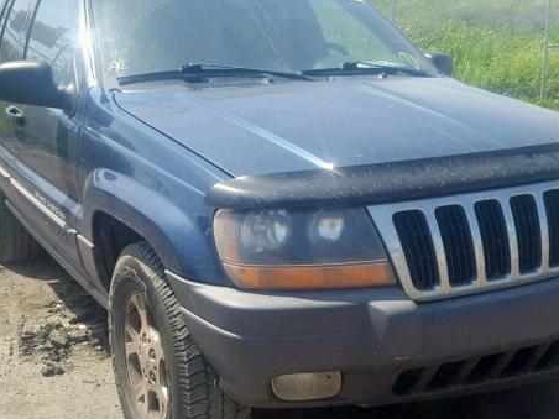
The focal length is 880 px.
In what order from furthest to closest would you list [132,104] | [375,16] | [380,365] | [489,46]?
[489,46] → [375,16] → [132,104] → [380,365]

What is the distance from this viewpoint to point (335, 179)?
272cm

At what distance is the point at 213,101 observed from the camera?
3.52 metres

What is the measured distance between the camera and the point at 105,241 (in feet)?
12.1

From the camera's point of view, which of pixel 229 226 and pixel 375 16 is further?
pixel 375 16

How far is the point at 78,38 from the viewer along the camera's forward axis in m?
4.05

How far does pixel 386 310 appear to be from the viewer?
2620mm

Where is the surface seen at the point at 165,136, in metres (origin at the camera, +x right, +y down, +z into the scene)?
(-0.41, -0.26, 3.17)

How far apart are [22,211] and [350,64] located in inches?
79.0

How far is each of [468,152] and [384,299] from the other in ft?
2.07

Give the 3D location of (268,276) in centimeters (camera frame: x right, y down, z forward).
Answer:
(-3, 20, 267)

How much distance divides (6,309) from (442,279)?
127 inches

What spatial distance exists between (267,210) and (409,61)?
7.21ft

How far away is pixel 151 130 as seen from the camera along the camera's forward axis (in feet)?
10.7

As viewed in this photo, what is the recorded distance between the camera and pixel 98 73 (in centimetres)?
383

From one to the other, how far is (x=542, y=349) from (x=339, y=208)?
2.93 feet

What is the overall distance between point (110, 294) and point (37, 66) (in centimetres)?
113

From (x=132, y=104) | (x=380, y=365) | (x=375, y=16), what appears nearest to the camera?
(x=380, y=365)

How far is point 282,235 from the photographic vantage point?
2687mm

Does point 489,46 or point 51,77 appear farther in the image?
point 489,46

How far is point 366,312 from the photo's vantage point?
2636 mm

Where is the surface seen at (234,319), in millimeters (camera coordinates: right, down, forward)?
(-135, 330, 2645)
